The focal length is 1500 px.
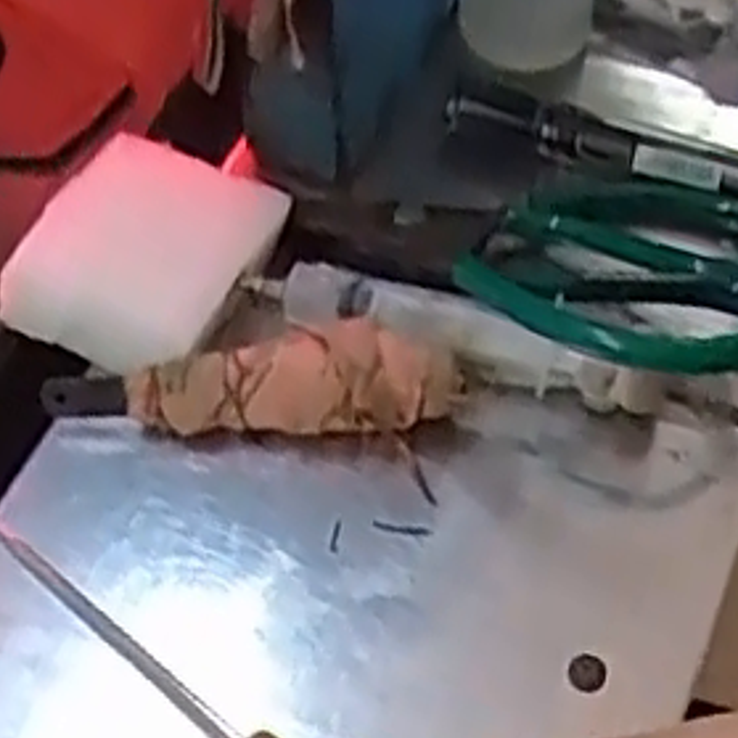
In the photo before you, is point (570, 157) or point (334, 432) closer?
point (334, 432)

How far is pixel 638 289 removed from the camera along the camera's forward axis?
452 millimetres

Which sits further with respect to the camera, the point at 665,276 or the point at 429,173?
the point at 429,173

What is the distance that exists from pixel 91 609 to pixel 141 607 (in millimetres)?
15

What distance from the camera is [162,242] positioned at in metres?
0.461

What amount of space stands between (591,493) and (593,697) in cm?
6.9

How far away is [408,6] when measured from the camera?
0.559 meters

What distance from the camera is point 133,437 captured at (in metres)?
0.445

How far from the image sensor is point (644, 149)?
0.500 metres

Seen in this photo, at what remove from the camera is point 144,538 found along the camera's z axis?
422 millimetres

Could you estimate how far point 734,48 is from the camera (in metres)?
0.548

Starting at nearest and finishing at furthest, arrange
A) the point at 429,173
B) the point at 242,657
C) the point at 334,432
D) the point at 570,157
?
the point at 242,657, the point at 334,432, the point at 570,157, the point at 429,173

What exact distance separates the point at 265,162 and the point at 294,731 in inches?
8.51

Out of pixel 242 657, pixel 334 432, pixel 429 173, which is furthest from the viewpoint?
pixel 429 173

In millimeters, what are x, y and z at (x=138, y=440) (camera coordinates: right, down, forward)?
(-67, 21, 445)

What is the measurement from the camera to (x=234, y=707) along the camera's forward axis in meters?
0.391

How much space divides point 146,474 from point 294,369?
5.2 centimetres

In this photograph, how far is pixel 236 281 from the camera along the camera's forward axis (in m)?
0.460

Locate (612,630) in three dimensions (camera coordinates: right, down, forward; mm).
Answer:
(67, 73, 409)

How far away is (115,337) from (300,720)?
0.131 metres

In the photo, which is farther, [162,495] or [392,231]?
[392,231]

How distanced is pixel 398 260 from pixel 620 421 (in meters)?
0.087

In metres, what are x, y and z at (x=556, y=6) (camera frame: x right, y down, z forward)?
(0.073, -0.139, 0.584)
